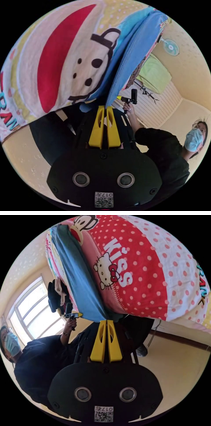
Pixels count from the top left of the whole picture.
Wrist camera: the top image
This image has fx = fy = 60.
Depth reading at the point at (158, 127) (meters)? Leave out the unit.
1.76
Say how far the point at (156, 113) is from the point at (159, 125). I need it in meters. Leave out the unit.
0.56
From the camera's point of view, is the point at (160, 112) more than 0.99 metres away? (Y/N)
Y
